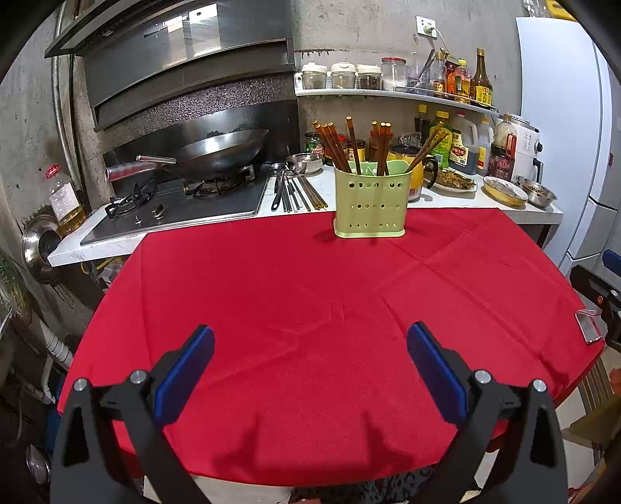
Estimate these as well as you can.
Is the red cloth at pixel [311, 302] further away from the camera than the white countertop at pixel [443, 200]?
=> no
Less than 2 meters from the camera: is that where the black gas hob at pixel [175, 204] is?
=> yes
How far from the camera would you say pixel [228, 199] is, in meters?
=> 0.620
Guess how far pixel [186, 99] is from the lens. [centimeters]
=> 66.2
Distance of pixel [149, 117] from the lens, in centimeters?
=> 67.5
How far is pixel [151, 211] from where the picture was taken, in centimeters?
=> 63.8
